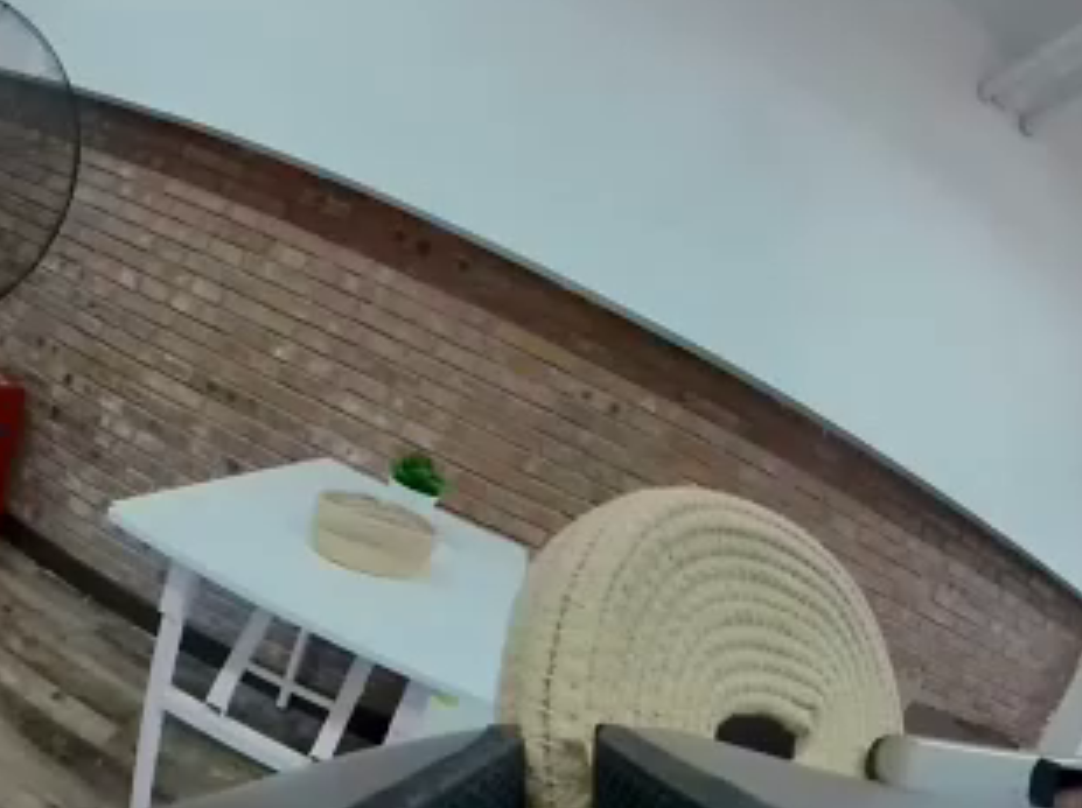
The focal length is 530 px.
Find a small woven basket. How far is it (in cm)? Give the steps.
Location: (376, 533)
Edge pixels: (312, 521), (428, 550)
Span in pixels = sqrt((428 - 312)**2 + (550 - 521)**2) = 120 px
Real span ~ 18.9 cm
Depth = focal length * real span / span in pixels = 530 * 18.9 / 120 = 83.5 cm
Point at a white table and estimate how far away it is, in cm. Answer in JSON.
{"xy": [232, 515], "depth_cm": 76.6}
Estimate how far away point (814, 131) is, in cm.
126.5
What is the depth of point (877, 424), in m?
1.370
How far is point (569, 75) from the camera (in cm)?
120.7
